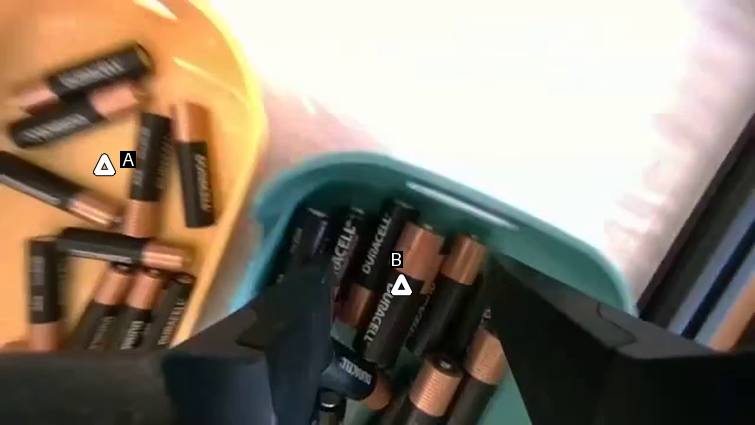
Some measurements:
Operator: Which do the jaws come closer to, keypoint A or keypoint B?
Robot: keypoint B
